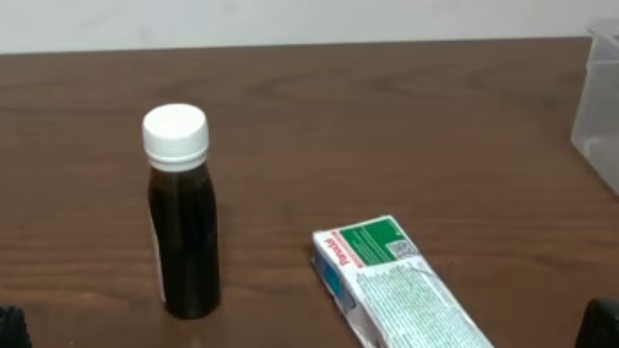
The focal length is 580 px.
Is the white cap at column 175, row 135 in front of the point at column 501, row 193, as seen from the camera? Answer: Yes
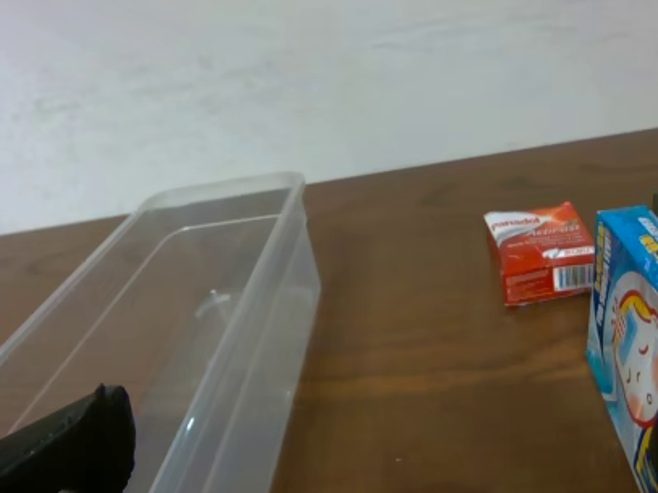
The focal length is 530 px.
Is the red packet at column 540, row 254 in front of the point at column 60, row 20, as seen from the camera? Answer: Yes
